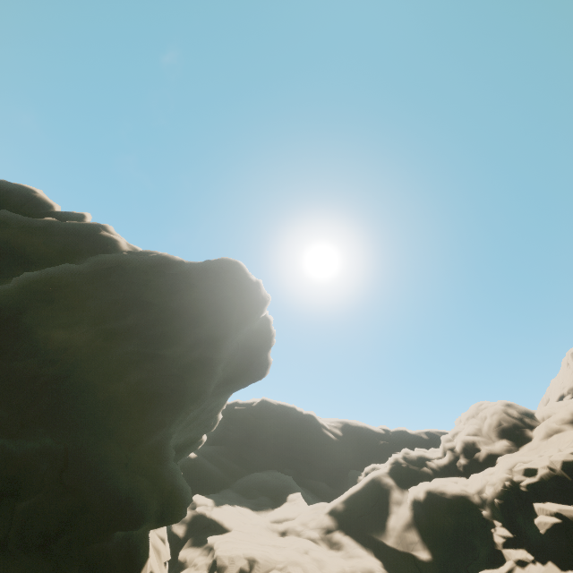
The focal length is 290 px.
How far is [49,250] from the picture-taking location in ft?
71.5

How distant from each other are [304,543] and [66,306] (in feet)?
83.7

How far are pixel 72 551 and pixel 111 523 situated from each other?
1.24 metres

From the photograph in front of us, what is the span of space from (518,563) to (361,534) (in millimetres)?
12625

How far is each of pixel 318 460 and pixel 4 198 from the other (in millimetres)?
56519

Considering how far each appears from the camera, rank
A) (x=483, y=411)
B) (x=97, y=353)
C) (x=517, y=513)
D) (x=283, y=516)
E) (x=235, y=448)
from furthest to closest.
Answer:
1. (x=235, y=448)
2. (x=483, y=411)
3. (x=283, y=516)
4. (x=517, y=513)
5. (x=97, y=353)

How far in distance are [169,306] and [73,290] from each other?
16.1 feet

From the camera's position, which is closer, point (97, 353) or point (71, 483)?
point (71, 483)

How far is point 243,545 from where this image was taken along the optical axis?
21922 mm

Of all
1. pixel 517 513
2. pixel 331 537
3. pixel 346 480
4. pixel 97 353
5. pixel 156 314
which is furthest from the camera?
pixel 346 480

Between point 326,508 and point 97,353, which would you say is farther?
point 326,508

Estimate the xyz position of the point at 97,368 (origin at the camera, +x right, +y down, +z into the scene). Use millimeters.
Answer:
(-9811, 4244, 14844)

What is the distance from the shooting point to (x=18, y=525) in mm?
9750

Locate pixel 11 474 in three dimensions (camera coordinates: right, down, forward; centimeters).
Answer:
(-951, 651, 990)

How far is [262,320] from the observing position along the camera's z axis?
103ft

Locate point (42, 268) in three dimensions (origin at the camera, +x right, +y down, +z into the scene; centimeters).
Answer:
(-1795, -135, 2108)

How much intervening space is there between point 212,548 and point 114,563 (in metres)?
15.3

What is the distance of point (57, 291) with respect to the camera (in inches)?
590

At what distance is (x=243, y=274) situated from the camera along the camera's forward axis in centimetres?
2577

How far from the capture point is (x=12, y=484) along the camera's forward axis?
31.8 feet

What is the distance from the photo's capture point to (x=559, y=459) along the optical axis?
1845 centimetres

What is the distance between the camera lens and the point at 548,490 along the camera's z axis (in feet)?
60.3

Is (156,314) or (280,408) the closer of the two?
(156,314)
